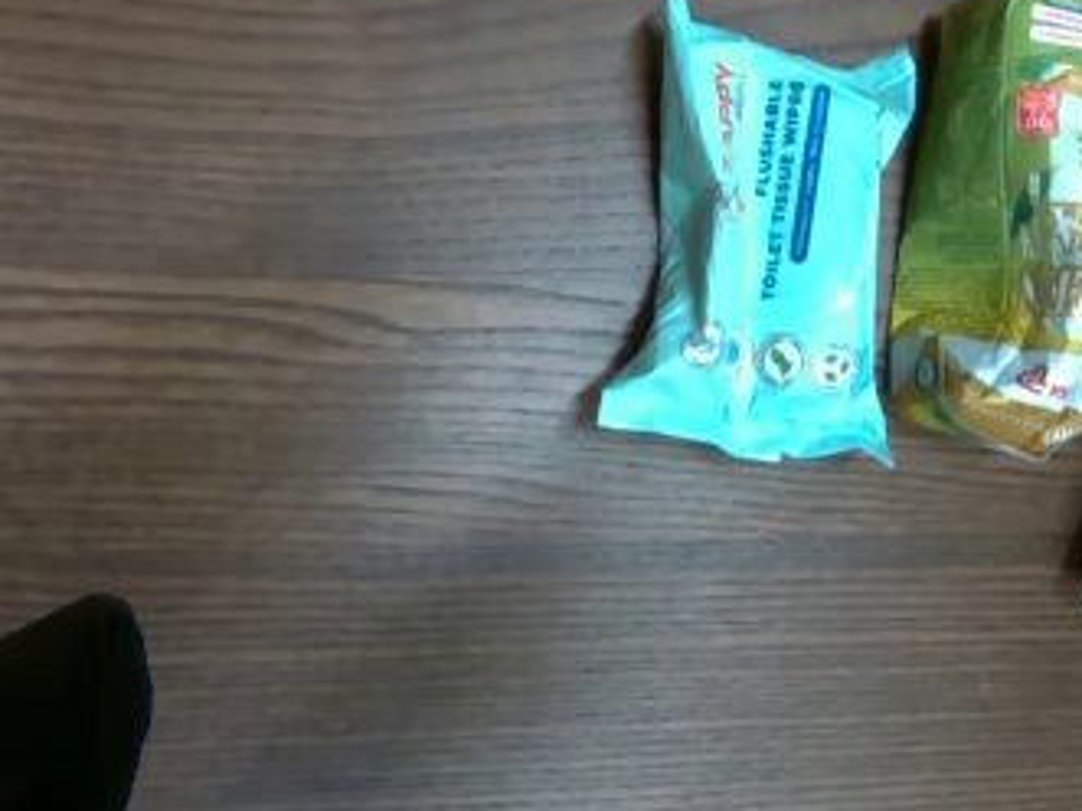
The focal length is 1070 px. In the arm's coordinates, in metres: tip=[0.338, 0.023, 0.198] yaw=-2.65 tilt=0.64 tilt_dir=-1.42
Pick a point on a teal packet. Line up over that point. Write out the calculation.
Teal packet: pixel (750, 377)
Where the gripper would land: (496, 508)
Gap right in the image ≈ 0.063 m
Gap up in the image ≈ 0.035 m
Image right, in the arm's axes = (cos(yaw), sin(yaw)) = (cos(-2.65), sin(-2.65)) = (-0.882, -0.472)
Image up, in the arm's axes = (-sin(yaw), cos(yaw)) = (0.472, -0.882)
Move = gap right × image right + gap up × image up = 0.063 × (-0.882, -0.472) + 0.035 × (0.472, -0.882) = (-0.039, -0.061) m
Target = tip + move = (0.338, 0.023) + (-0.039, -0.061) = (0.299, -0.038) m
Distance to move = √((-0.039)² + (-0.061)²) = 0.072 m
Already lined up (within 0.02 m)? 0.072 ≥ 0.02, so no
